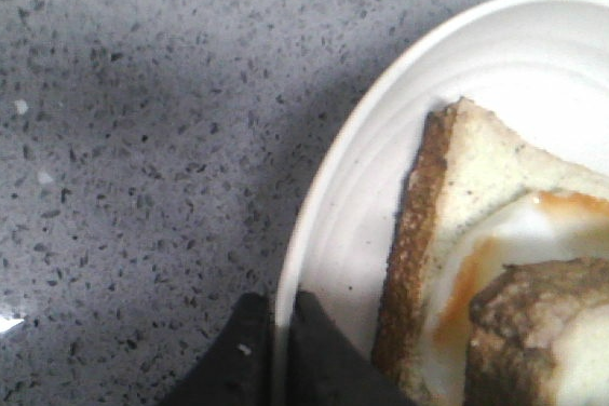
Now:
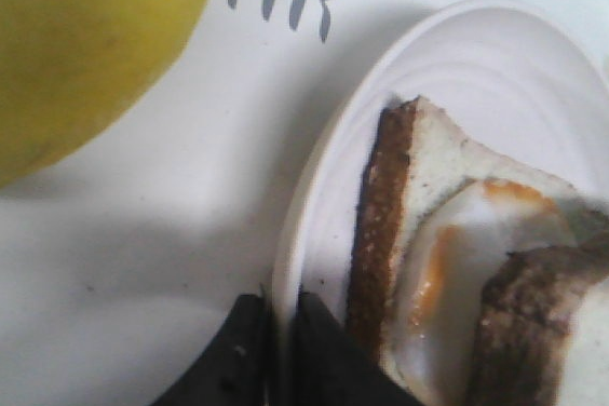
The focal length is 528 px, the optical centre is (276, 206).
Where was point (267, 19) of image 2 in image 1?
out of view
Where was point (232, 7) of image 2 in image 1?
out of view
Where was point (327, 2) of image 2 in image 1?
out of view
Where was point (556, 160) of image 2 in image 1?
out of view
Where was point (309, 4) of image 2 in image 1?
out of view
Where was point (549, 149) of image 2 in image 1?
out of view
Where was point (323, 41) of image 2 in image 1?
out of view
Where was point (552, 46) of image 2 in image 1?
out of view
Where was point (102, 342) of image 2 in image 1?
out of view
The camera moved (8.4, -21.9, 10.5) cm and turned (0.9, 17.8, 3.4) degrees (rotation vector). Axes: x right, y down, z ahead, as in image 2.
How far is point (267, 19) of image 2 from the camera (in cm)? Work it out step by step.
In image 1: out of view, so can't triangulate
Depth by eye ~ 15.2 cm
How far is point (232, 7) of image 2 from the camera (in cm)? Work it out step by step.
In image 1: out of view, so can't triangulate
Depth by eye ~ 14.5 cm
